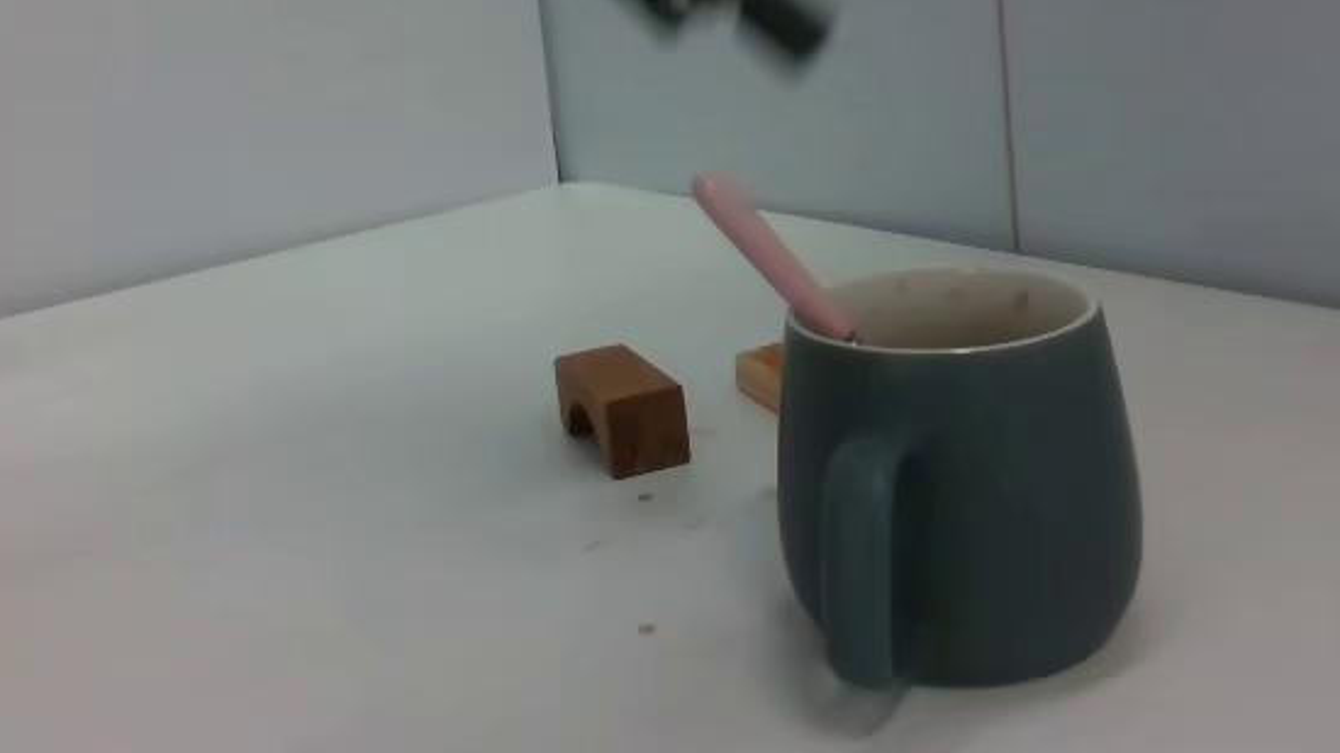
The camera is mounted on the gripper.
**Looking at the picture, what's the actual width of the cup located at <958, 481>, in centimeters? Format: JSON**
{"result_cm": 8.7}

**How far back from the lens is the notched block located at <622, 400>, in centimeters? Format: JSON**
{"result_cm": 51.4}

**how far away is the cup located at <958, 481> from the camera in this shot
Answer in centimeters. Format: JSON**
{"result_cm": 35.1}

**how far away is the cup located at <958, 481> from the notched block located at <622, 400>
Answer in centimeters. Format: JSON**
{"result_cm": 18.0}

